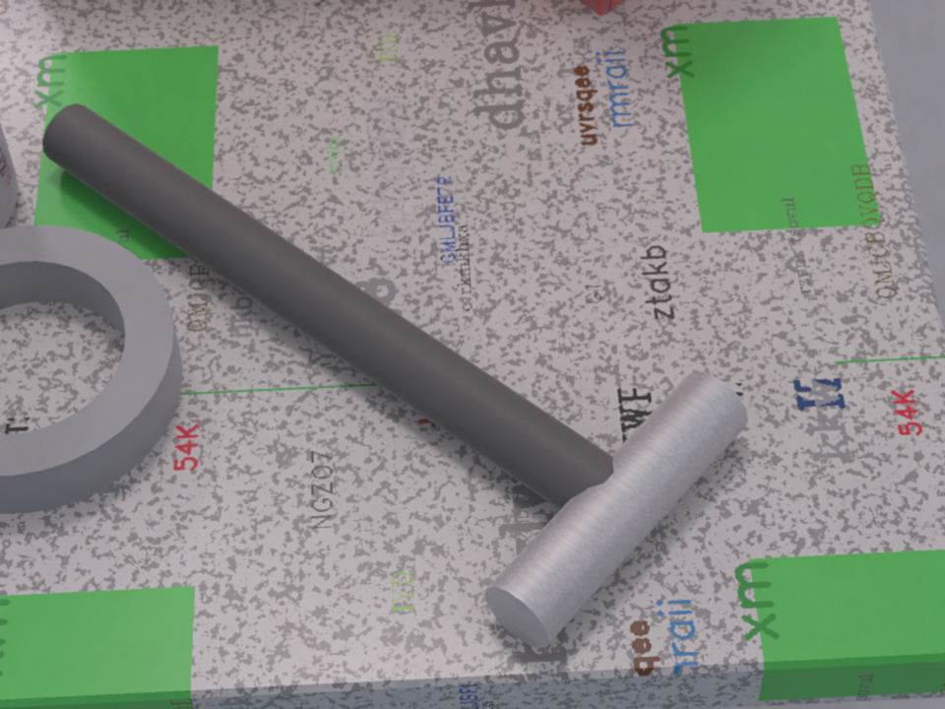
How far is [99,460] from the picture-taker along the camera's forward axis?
69.1cm

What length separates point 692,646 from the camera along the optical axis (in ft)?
2.17

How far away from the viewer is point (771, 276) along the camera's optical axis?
2.472 feet

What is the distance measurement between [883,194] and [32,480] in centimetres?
33.6

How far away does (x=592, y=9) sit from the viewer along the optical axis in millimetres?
837

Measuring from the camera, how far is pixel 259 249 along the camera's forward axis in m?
0.73

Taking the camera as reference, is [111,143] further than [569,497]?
Yes

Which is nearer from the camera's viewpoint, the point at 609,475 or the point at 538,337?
the point at 609,475

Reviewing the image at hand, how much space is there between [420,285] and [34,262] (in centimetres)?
14.1

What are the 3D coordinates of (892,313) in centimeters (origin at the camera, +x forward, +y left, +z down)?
(74.2, -15.4, -1.5)

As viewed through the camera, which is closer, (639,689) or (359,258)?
(639,689)

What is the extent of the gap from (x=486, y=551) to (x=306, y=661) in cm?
7.2

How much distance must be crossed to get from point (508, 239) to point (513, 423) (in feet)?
0.34

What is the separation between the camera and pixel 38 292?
75.0cm

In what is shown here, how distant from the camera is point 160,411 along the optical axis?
709 mm

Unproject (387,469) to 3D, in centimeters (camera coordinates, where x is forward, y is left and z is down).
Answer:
(70.7, 3.0, 4.0)

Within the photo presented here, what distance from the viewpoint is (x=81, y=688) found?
25.93 inches
